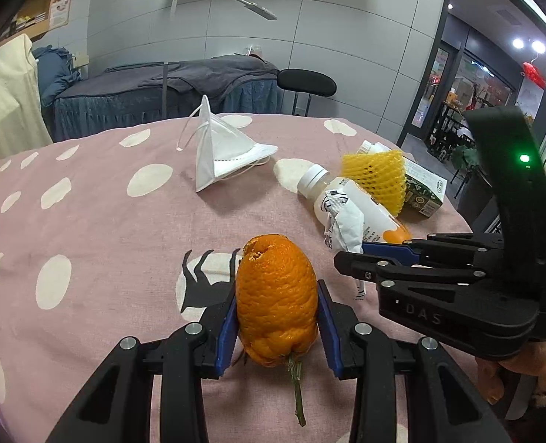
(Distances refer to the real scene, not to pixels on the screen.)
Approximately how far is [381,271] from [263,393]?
10.7 centimetres

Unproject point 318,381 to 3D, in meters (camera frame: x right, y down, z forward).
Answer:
(0.030, 0.106, 0.122)

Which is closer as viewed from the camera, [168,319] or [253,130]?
[168,319]

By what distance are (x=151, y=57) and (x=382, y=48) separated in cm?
163.7

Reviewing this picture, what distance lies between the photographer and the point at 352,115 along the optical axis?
1.153 metres

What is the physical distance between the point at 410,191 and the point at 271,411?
276 millimetres

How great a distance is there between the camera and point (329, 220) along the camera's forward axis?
181 mm

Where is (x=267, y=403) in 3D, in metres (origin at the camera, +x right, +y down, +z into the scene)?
(-0.005, 0.115, 0.110)

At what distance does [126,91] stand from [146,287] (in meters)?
0.950

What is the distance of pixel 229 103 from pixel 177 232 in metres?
0.680

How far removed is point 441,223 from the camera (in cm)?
25.4

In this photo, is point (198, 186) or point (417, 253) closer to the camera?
point (417, 253)

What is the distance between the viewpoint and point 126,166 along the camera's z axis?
0.958ft

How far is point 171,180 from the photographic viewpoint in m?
0.266

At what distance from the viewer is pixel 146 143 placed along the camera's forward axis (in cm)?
34.1

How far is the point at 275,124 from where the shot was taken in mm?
382

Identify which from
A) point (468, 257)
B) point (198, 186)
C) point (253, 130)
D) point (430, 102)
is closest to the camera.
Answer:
point (468, 257)

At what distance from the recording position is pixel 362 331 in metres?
0.070

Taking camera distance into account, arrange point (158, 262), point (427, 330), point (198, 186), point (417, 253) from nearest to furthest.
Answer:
point (427, 330) < point (417, 253) < point (158, 262) < point (198, 186)

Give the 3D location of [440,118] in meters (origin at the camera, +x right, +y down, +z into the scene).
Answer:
(3.025, -1.937, 2.991)

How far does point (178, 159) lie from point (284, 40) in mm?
1172

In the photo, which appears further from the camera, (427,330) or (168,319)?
(168,319)

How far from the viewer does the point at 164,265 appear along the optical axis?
184 millimetres
